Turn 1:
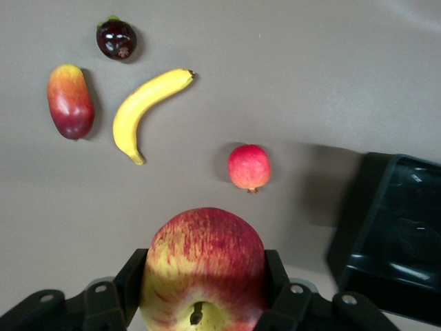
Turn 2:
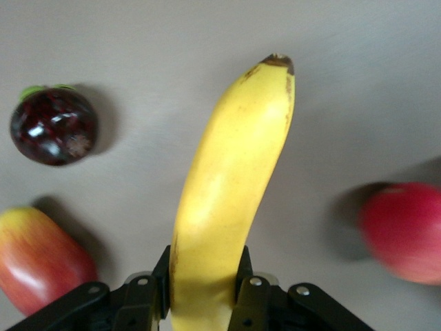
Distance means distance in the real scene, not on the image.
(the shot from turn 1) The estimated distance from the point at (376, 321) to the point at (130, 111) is 435 millimetres.
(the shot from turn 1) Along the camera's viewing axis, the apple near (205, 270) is 127 millimetres out.
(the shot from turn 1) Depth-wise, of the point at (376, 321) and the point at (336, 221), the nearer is the point at (376, 321).
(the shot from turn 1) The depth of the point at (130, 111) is 444 millimetres.
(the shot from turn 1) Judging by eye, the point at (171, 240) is 136 millimetres from the camera.
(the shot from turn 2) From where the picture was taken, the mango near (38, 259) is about 216 millimetres away.
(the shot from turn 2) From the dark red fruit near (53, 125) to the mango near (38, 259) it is 112 millimetres.
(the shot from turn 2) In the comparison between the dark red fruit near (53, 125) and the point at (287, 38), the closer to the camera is the dark red fruit near (53, 125).
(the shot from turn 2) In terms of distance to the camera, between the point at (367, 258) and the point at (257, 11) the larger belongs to the point at (367, 258).
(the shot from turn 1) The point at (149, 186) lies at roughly 515 millimetres from the camera.
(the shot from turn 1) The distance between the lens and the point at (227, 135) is 496 millimetres.
